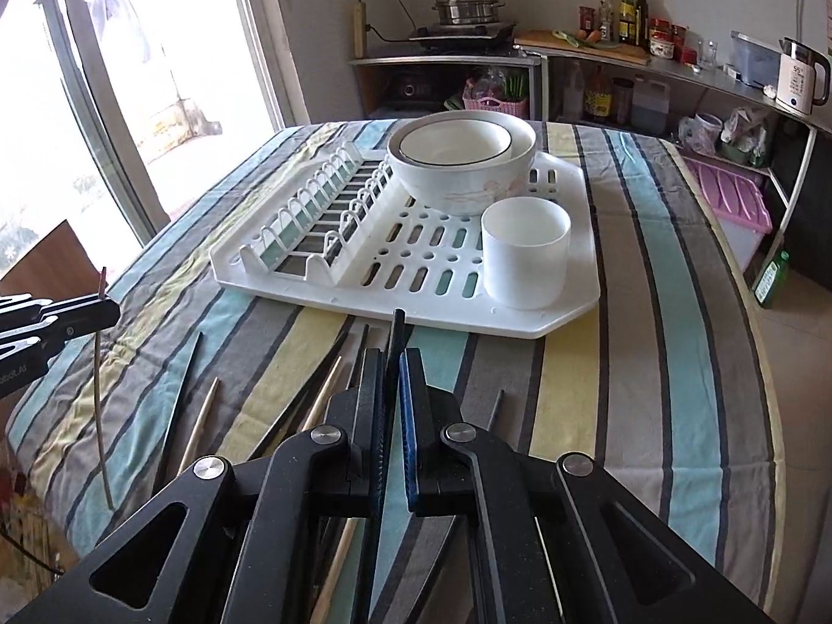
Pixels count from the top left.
More than 0.06 m wide: is that true of the bowl at (469, 188)?
1. Yes
2. No
1. Yes
